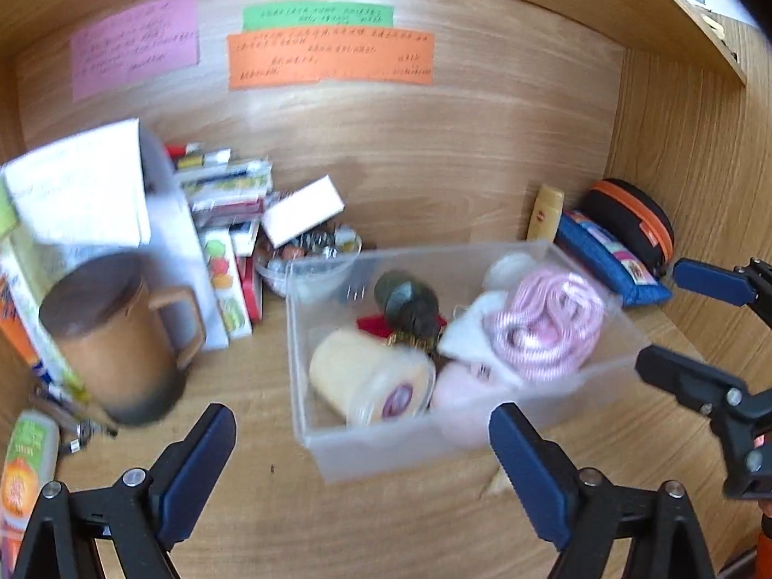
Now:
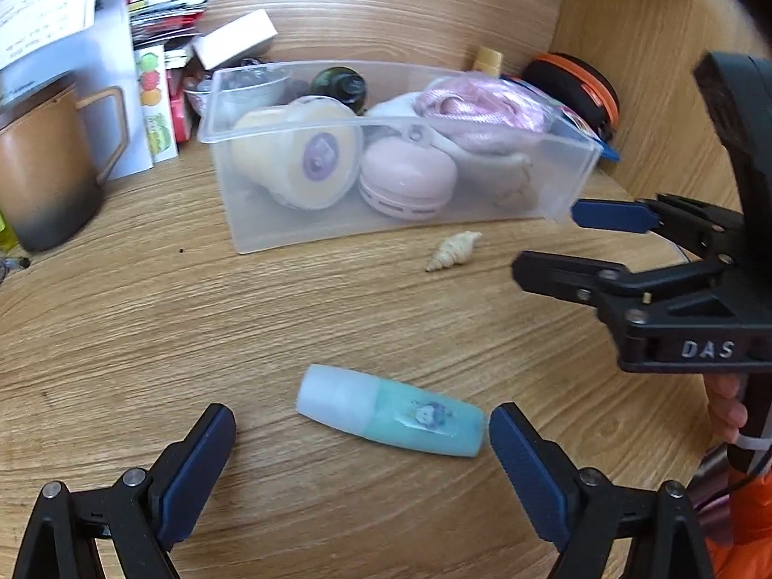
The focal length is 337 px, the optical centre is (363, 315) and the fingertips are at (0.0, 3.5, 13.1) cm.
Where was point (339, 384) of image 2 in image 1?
out of view
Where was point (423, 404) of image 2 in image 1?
out of view
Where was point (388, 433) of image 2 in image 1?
out of view
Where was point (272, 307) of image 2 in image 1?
[355, 537]
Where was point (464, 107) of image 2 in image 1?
[531, 341]
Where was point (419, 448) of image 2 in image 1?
out of view
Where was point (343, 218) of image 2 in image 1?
[414, 449]
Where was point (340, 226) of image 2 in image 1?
[411, 457]
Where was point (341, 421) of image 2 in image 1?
out of view
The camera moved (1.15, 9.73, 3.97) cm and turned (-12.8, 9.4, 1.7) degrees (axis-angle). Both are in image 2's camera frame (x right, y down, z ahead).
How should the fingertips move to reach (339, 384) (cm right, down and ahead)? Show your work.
Match in image 1: out of view, so can't triangulate
Depth ≈ 12.1 cm
Right of the camera = (x - centre x) × depth / focal length = (339 - 363) × 12.1 / 337 = -0.9 cm
Down from the camera = (y - centre y) × depth / focal length = (384 - 315) × 12.1 / 337 = 2.5 cm
From the fingertips = (right, down, depth) - fingertips = (-0.9, 2.5, 12.1) - (0.0, 3.5, 13.1) = (-0.9, -1.0, -1.0) cm
Is that point where the fingertips would close? maybe
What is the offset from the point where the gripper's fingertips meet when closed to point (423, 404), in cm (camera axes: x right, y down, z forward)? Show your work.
Match in image 1: out of view, so can't triangulate
Depth ≈ 11.8 cm
Right of the camera = (x - centre x) × depth / focal length = (423 - 363) × 11.8 / 337 = 2.1 cm
Down from the camera = (y - centre y) × depth / focal length = (404 - 315) × 11.8 / 337 = 3.1 cm
From the fingertips = (right, down, depth) - fingertips = (2.1, 3.1, 11.8) - (0.0, 3.5, 13.1) = (2.1, -0.4, -1.3) cm
Is that point where the fingertips would close? maybe
